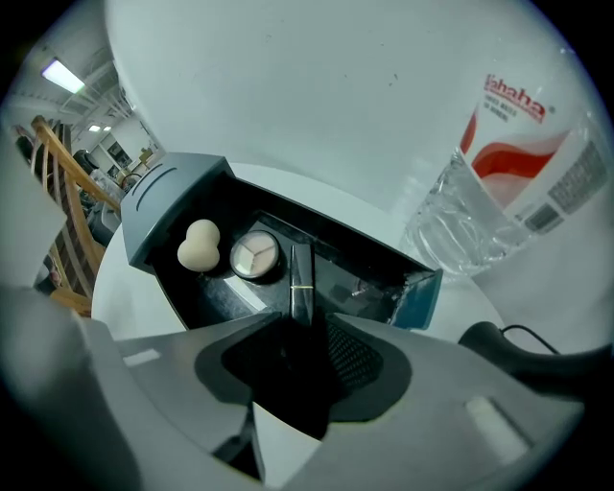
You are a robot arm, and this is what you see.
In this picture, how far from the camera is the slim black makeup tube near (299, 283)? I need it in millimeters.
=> 113 mm from the camera.
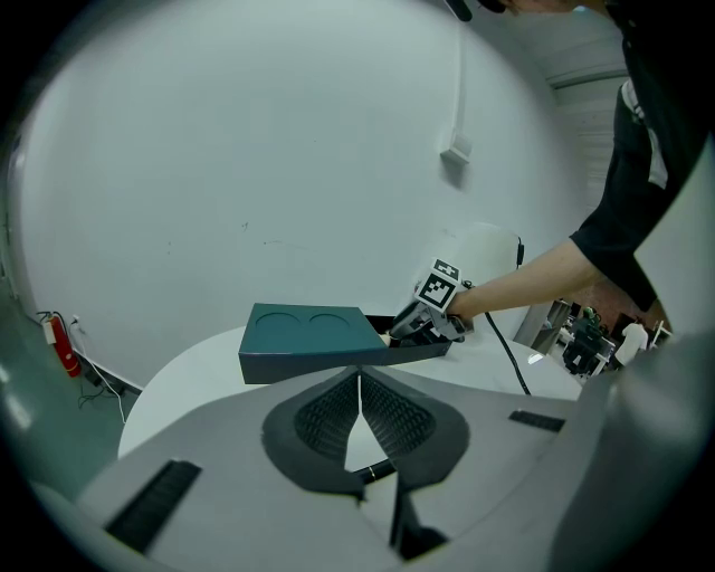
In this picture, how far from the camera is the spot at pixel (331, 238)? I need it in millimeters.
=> 431 mm from the camera.
